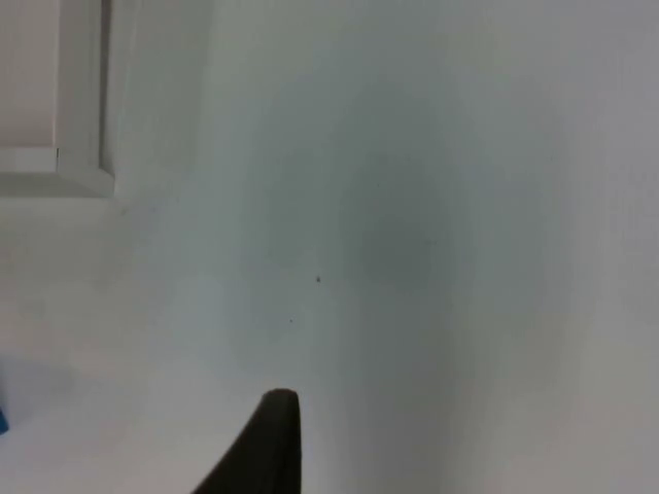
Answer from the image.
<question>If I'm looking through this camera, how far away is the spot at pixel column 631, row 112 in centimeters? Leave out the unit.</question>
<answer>36.5</answer>
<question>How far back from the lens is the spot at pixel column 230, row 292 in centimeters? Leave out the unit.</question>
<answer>34.1</answer>
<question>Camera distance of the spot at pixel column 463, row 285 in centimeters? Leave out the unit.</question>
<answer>34.6</answer>
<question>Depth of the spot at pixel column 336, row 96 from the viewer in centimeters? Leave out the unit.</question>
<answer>36.2</answer>
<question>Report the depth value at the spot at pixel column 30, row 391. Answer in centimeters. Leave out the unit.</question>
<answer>33.0</answer>
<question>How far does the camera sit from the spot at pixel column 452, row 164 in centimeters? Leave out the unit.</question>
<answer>35.7</answer>
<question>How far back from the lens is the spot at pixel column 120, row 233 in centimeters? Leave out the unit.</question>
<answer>34.5</answer>
